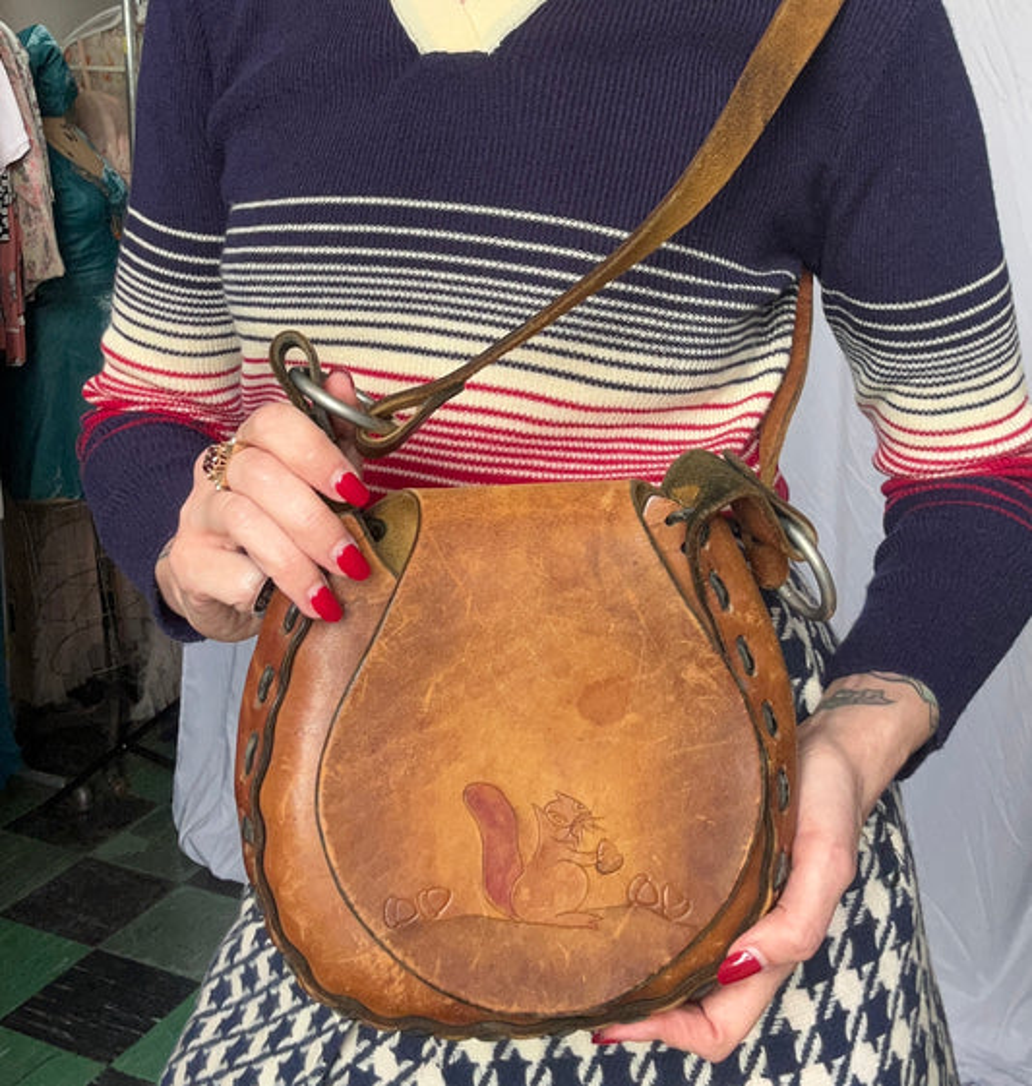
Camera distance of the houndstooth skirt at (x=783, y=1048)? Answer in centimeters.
About 75.6 cm.
